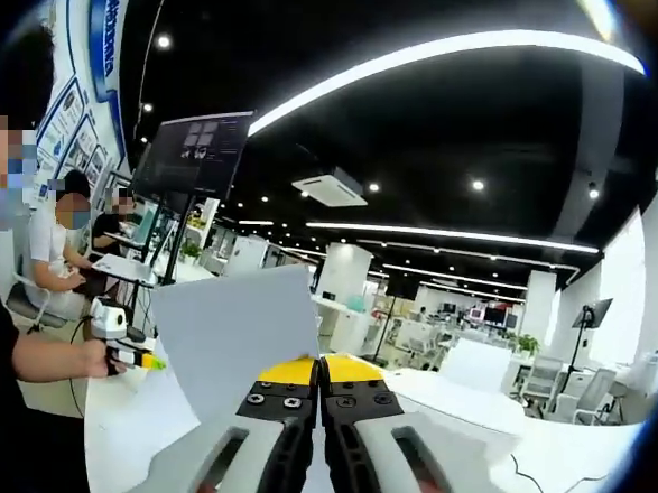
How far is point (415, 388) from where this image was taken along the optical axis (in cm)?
48.7

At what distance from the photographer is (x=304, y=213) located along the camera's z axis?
5118 mm

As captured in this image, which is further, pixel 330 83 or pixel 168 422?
pixel 330 83

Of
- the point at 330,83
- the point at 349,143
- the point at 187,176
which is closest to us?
the point at 187,176

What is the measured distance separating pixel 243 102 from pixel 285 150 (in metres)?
1.089

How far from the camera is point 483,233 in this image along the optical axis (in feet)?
11.168

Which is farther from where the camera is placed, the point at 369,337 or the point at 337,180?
the point at 369,337

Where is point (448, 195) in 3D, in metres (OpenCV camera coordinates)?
(1.907, -0.812, 3.350)

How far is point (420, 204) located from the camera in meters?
3.907

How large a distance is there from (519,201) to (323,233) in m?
4.105

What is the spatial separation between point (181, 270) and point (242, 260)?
889mm

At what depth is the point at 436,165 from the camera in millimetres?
2801

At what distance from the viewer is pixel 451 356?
66.1 centimetres

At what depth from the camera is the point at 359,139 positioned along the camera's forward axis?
2.813 metres

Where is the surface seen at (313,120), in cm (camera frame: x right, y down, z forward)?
(-18.3, -157.6, 264.8)

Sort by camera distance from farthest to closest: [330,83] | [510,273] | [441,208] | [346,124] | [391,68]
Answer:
[510,273], [441,208], [346,124], [330,83], [391,68]

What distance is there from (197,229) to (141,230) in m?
2.046

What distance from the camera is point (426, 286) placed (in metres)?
5.757

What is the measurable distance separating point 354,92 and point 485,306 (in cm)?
560.5

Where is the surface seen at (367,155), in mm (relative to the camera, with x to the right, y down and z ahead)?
(538, -1273, 3096)

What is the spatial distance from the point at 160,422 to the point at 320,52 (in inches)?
98.71

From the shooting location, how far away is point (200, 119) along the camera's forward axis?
79.7cm

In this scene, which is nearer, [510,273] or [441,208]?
[441,208]
